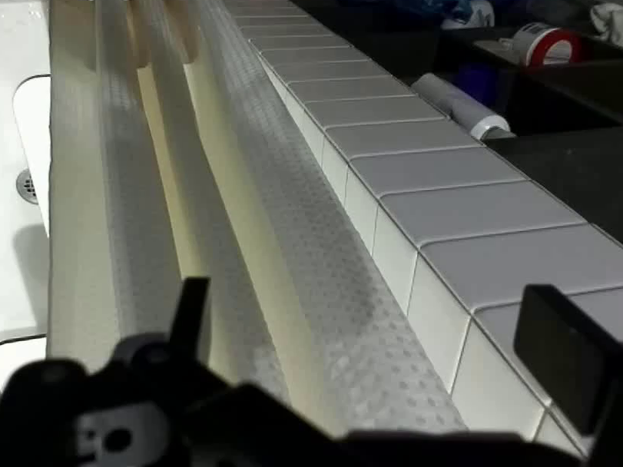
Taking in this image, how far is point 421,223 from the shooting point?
1.486 feet

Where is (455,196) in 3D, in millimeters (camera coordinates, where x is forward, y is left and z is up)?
(488, -120, 31)

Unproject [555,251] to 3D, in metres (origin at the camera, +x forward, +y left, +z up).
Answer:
(0.425, -0.176, -0.013)

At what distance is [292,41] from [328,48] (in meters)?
0.068

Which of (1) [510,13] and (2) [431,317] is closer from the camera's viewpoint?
(2) [431,317]

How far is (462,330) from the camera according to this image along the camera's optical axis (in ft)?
1.251

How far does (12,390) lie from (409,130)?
550mm

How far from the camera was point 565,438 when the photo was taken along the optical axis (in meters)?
0.304

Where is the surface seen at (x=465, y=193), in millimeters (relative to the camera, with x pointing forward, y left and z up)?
(494, -130, 34)

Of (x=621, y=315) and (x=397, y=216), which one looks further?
(x=397, y=216)

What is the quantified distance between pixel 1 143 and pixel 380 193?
0.984 m

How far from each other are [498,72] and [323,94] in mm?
416

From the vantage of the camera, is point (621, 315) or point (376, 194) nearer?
point (621, 315)

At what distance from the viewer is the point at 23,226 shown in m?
1.269

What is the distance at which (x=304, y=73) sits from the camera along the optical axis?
2.448ft

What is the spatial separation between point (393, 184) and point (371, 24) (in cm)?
78.7

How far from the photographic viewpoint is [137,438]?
11.0 cm

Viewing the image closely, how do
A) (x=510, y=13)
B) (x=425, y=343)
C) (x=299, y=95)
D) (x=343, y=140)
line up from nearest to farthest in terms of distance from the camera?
(x=425, y=343) → (x=343, y=140) → (x=299, y=95) → (x=510, y=13)

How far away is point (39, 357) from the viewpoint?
1122 mm

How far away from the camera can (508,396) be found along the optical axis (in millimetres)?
344

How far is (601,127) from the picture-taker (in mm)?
785

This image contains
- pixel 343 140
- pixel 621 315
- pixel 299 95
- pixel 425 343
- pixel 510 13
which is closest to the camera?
pixel 621 315

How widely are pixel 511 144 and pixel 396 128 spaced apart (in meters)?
0.156
